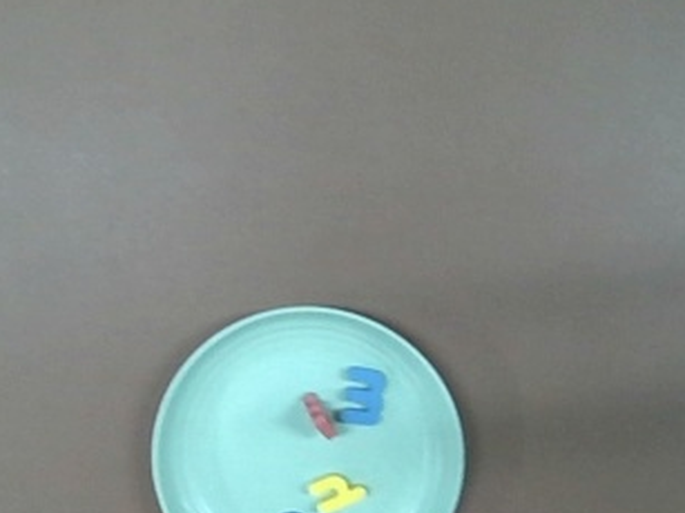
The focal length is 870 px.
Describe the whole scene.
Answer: A round, light green plate sits on a plain brownish-grey surface and is cut off by the bottom edge of the photo. On it are a blue piece shaped like an m or a 3, a small red piece, and a yellow letter-like piece, with a bit of something blue just showing at the bottom edge. The rest of the surface is empty.
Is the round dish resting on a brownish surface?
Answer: Yes, it is.
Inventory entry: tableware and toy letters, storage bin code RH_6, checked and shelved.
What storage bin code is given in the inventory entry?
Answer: The storage bin code is RH_6.
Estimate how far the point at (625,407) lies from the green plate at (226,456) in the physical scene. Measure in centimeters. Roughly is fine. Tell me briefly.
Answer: About 27 cm, straight-line.
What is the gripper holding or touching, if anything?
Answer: No gripper is visible in the photo, and nothing can be seen being held or touched.
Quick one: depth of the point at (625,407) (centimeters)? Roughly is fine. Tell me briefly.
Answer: Depth: 58 cm.
